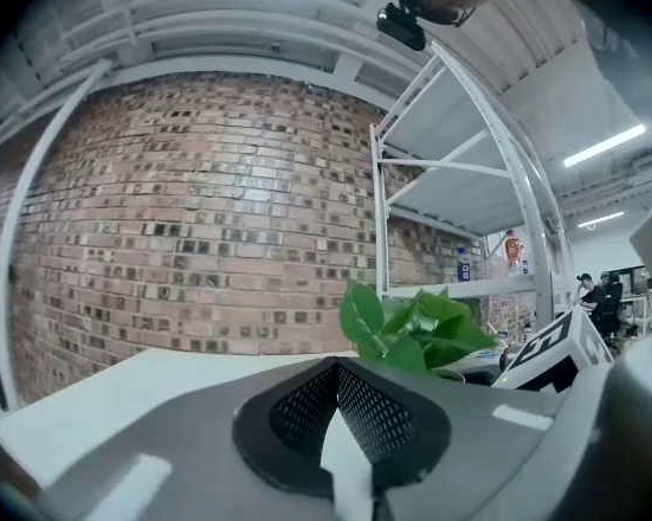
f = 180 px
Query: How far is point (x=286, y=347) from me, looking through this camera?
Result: I'd estimate 62.6 centimeters.
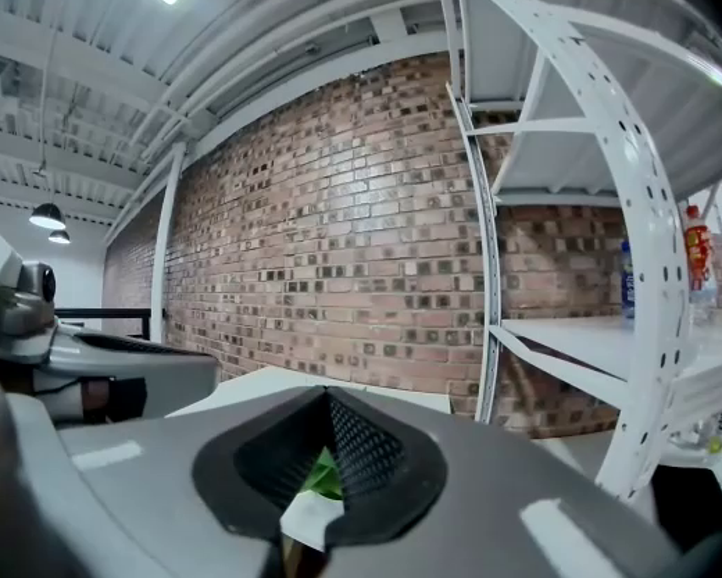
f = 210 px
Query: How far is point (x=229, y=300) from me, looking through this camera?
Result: I'd estimate 107.3 centimeters.
